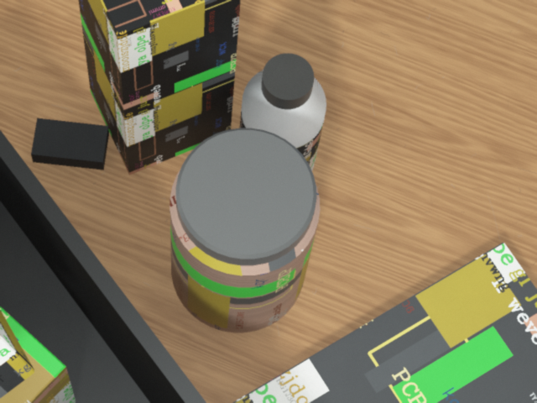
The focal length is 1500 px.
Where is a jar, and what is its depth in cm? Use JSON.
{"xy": [242, 229], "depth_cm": 81.0}
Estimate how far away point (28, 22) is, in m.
1.00
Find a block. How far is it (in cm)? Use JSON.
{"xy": [70, 143], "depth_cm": 95.7}
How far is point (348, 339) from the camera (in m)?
0.92
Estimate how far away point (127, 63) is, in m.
0.82
